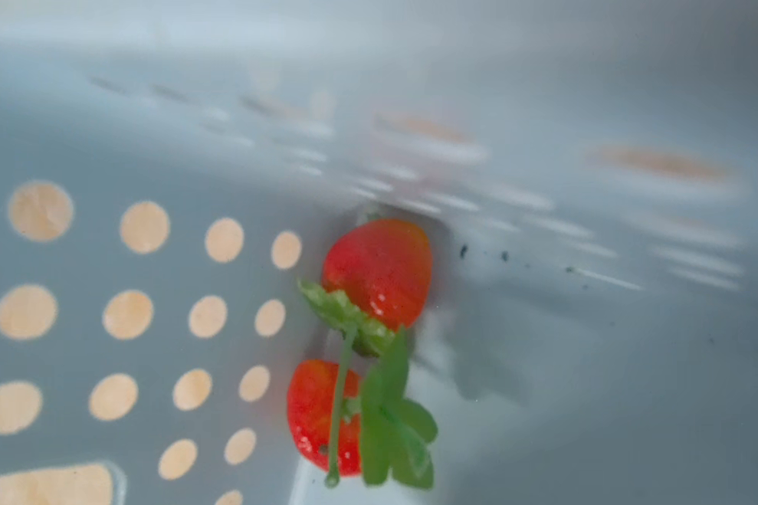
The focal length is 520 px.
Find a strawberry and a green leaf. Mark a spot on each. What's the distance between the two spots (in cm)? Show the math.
Strawberry: at (313, 383), depth ≈ 11.7 cm
Green leaf: at (333, 306), depth ≈ 11.0 cm
Gap in the image plane ≈ 1.7 cm
Depth gap = 11.7 - 11.0 = 0.7 cm
Straight-line distance = √(gap in the image plane² + depth gap²) = √(1.7² + 0.7²) = 1.8 cm
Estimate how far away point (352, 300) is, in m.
0.109
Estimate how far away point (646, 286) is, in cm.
8.8
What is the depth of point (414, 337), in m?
0.116
